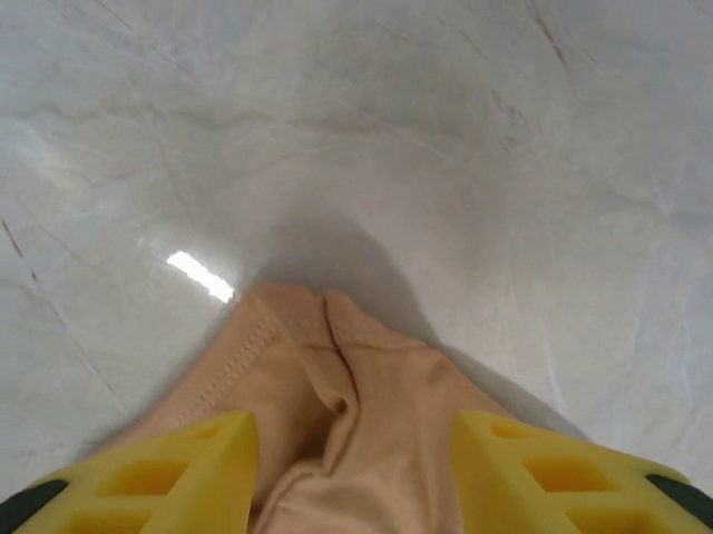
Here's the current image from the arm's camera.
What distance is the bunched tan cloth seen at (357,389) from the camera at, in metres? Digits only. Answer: 0.107
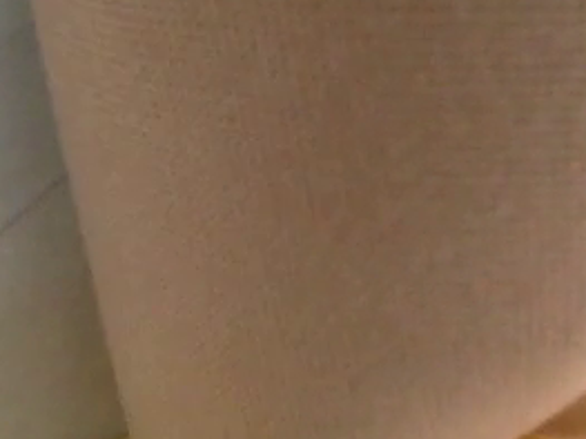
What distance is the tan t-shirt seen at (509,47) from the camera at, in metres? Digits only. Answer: 0.053
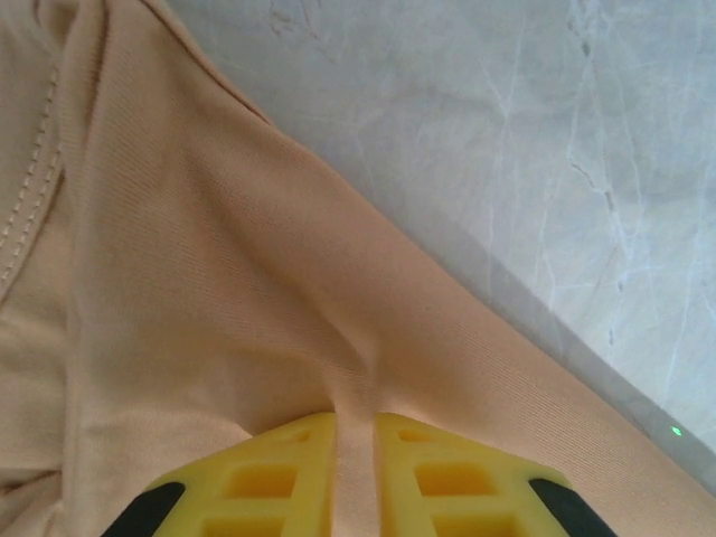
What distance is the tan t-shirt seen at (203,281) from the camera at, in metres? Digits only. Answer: 0.085
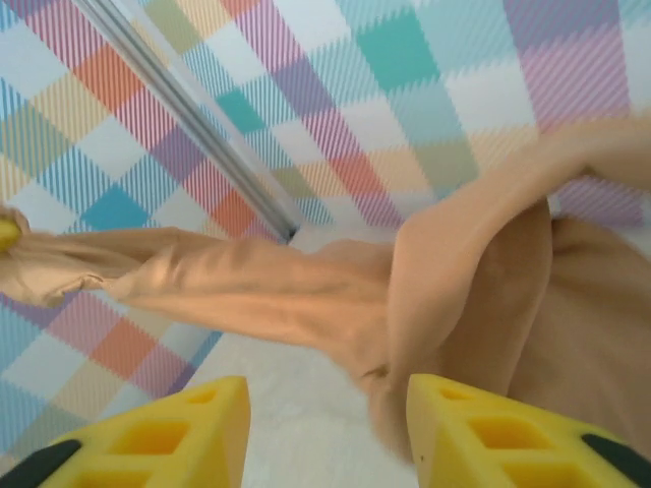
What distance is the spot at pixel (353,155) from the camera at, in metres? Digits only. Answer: 0.667
